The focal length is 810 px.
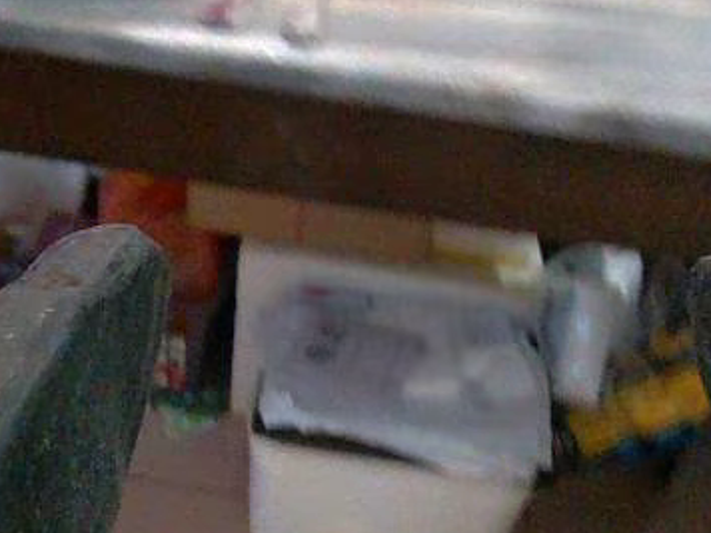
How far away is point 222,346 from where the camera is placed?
1.182 metres

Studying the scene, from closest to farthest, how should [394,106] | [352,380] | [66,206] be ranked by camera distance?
[394,106] → [352,380] → [66,206]

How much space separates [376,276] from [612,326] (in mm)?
292

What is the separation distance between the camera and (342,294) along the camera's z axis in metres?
1.006

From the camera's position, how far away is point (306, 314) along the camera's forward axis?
0.940 metres

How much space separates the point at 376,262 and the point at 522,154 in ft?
2.092

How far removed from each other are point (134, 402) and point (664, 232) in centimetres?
39.4

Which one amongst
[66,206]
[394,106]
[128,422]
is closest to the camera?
[128,422]

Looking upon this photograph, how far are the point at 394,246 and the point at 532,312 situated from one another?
0.631 ft

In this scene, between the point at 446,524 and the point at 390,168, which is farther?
the point at 446,524

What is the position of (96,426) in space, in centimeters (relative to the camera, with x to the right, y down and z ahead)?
(-2.5, 1.6, 8.0)

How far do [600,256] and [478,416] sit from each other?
11.86 inches

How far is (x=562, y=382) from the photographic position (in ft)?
3.108

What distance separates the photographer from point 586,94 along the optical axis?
391 mm

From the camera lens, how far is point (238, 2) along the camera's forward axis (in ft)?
1.445

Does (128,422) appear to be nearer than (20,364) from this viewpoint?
No

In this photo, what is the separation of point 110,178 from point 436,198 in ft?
2.417

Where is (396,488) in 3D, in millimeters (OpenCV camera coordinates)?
(45, 243, 903)

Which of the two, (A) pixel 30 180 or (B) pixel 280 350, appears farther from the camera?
(A) pixel 30 180

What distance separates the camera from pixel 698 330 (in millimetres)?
103

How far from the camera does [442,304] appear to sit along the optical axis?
1024mm

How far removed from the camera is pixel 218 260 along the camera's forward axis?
1093 millimetres

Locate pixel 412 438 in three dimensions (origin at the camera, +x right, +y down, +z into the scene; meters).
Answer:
(0.058, 0.176, 0.846)
